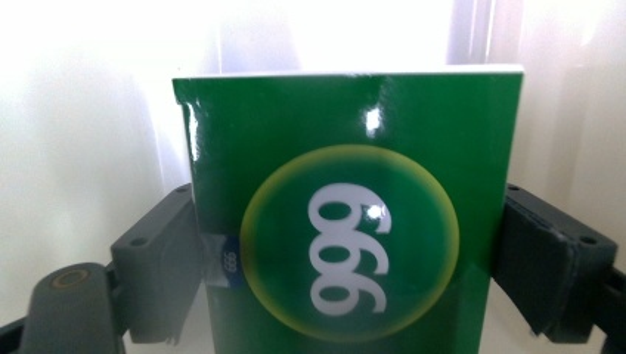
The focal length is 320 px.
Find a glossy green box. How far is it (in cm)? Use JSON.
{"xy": [350, 162], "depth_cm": 6.9}
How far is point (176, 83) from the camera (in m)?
0.066
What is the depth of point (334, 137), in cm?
6.8
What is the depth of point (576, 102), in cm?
14.1
